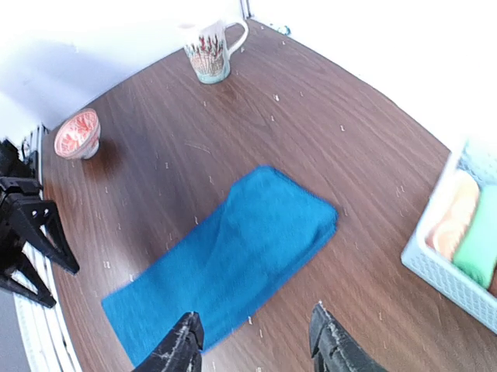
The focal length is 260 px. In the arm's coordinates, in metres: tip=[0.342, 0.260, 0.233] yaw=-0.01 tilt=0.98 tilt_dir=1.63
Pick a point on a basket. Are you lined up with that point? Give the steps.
Basket: at (475, 156)
Going straight down, the gripper lands at: (276, 329)
Gap right in the picture ≈ 0.317 m
Gap up in the picture ≈ 0.187 m
Picture right, in the arm's axes = (cos(yaw), sin(yaw)) = (cos(-0.01), sin(-0.01)) = (1.000, -0.010)
Picture up, in the arm's axes = (-sin(yaw), cos(yaw)) = (0.010, 1.000)
Move = gap right * picture right + gap up * picture up = 0.317 * (1.000, -0.010) + 0.187 * (0.010, 1.000) = (0.319, 0.184) m
Goal = tip + move = (0.342, 0.260) + (0.319, 0.184) = (0.661, 0.444) m
Distance to move = sqrt(0.319^2 + 0.184^2) = 0.368 m
Lined up (within 0.02 m)? 0.368 >= 0.02, so no
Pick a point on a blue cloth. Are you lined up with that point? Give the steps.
Blue cloth: at (234, 261)
Going straight down, the gripper lands at: (276, 329)
Gap right in the picture ≈ -0.051 m
Gap up in the picture ≈ 0.087 m
Picture right, in the arm's axes = (cos(yaw), sin(yaw)) = (cos(-0.01), sin(-0.01)) = (1.000, -0.010)
Picture up, in the arm's axes = (-sin(yaw), cos(yaw)) = (0.010, 1.000)
Move = gap right * picture right + gap up * picture up = -0.051 * (1.000, -0.010) + 0.087 * (0.010, 1.000) = (-0.050, 0.088) m
Goal = tip + move = (0.342, 0.260) + (-0.050, 0.088) = (0.292, 0.348) m
Distance to move = sqrt((-0.050)^2 + 0.088^2) = 0.101 m
Lined up (within 0.02 m)? 0.101 >= 0.02, so no
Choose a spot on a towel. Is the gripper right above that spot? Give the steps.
Towel: at (475, 257)
Going straight down, the gripper lands at: (276, 329)
Gap right in the picture ≈ 0.235 m
Gap up in the picture ≈ 0.040 m
Picture right, in the arm's axes = (cos(yaw), sin(yaw)) = (cos(-0.01), sin(-0.01)) = (1.000, -0.010)
Picture up, in the arm's axes = (-sin(yaw), cos(yaw)) = (0.010, 1.000)
Move = gap right * picture right + gap up * picture up = 0.235 * (1.000, -0.010) + 0.040 * (0.010, 1.000) = (0.235, 0.038) m
Goal = tip + move = (0.342, 0.260) + (0.235, 0.038) = (0.577, 0.298) m
Distance to move = sqrt(0.235^2 + 0.038^2) = 0.238 m
Lined up (within 0.02 m)? 0.238 >= 0.02, so no
